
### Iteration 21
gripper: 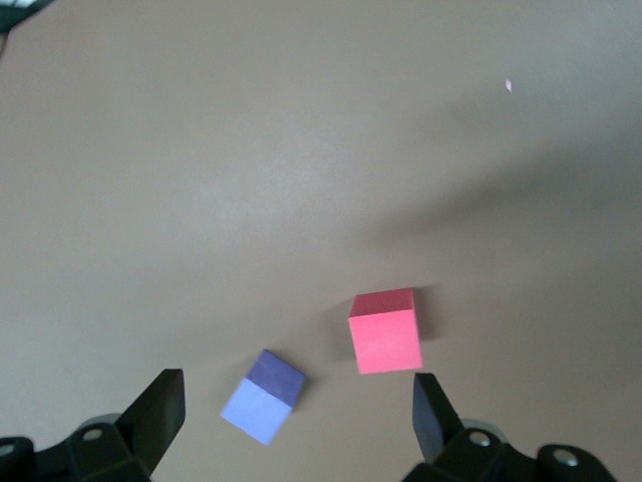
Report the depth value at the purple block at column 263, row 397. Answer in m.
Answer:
0.402 metres.
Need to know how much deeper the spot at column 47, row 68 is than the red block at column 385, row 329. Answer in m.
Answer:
0.063 metres.
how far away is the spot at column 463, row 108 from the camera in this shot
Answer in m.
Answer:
0.357 metres.
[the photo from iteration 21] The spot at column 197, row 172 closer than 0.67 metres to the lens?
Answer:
Yes.
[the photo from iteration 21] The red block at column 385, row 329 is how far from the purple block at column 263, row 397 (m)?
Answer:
0.150 metres.

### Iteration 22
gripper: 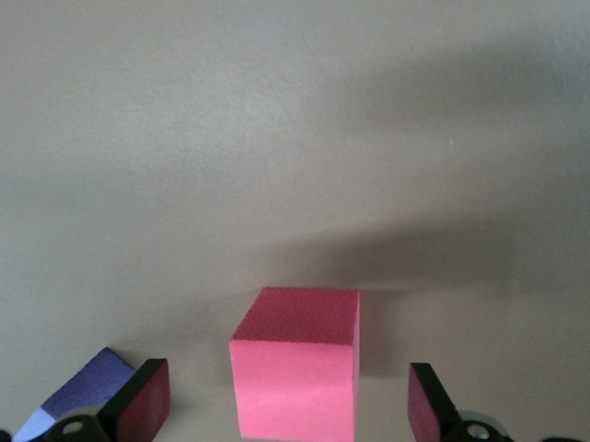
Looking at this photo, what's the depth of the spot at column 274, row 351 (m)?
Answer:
0.193 metres.
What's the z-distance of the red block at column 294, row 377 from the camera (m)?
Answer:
0.195 metres.
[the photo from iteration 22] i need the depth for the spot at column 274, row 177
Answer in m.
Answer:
0.231 metres.
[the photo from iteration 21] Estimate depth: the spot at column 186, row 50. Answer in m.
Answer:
0.389 metres.
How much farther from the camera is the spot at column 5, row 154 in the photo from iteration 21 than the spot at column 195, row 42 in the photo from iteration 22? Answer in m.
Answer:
0.237 metres.
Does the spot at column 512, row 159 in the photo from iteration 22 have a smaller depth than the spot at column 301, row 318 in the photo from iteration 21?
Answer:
Yes.
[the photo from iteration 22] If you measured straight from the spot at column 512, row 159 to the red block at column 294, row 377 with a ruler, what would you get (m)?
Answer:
0.156 metres.
